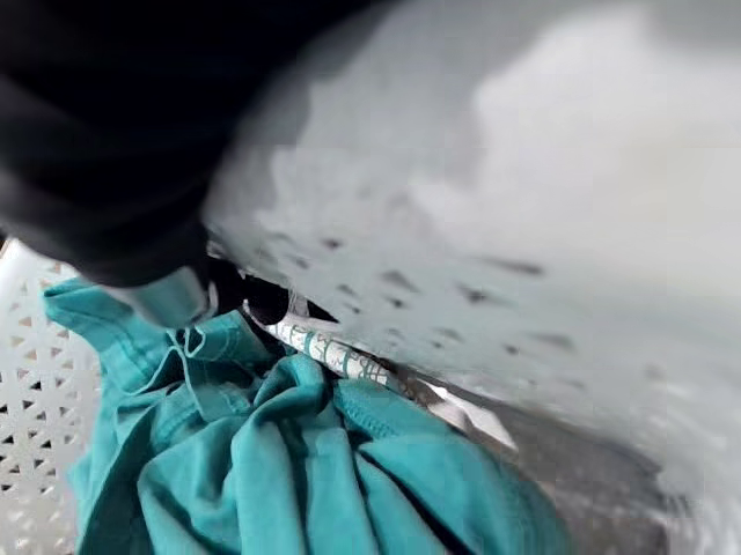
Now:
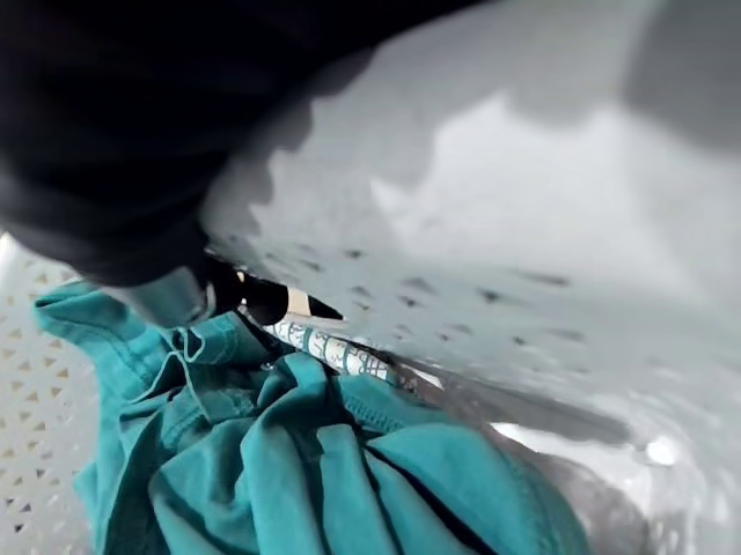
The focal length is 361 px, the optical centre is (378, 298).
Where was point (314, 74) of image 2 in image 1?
moved
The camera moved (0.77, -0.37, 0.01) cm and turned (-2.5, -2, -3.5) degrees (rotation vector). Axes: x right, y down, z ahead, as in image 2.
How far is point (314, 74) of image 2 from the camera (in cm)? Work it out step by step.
In image 1: it moved, so can't triangulate
Depth by eye ≈ 4.3 cm
